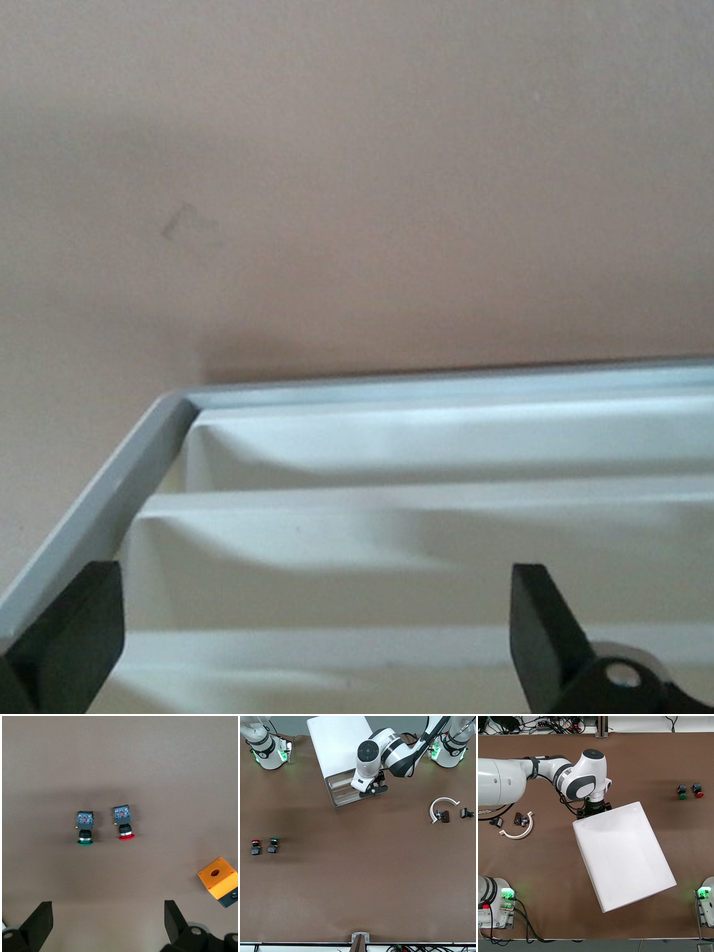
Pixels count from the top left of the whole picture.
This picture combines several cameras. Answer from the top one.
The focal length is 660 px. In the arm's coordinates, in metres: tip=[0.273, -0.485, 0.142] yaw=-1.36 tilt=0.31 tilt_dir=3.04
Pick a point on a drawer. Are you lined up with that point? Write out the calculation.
Drawer: pixel (405, 655)
Where the gripper would land: (365, 369)
Error right in the picture ≈ 0.022 m
Error up in the picture ≈ -0.011 m
Picture right, in the arm's axes = (cos(yaw), sin(yaw)) = (cos(-1.36), sin(-1.36)) = (0.209, -0.978)
Picture up, in the arm's axes = (-sin(yaw), cos(yaw)) = (0.978, 0.209)
Move = error right × picture right + error up × picture up = 0.022 × (0.209, -0.978) + (-0.011) × (0.978, 0.209) = (-0.006, -0.024) m
Goal = tip + move = (0.273, -0.485) + (-0.006, -0.024) = (0.267, -0.509) m
Distance to move = √((-0.006)² + (-0.024)²) = 0.025 m
Lined up (within 0.02 m)? 0.025 ≥ 0.02, so no
